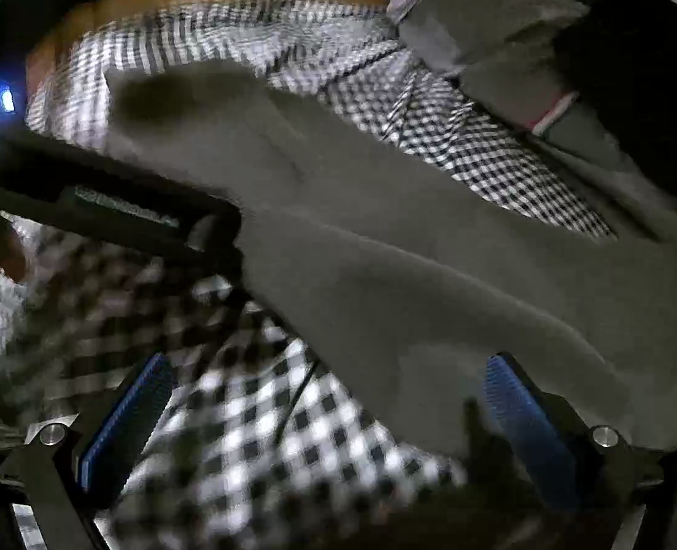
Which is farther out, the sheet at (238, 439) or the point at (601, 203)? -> The point at (601, 203), it's more distant.
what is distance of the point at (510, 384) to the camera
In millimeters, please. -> Depth: 97 millimeters.
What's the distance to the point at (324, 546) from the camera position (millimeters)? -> Roughly 113 millimeters from the viewpoint.
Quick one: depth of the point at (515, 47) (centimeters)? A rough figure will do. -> Roughly 37 centimeters.
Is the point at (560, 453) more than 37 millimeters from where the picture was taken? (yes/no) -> Yes.
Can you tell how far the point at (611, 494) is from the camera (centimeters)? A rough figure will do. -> Maybe 5 centimeters.
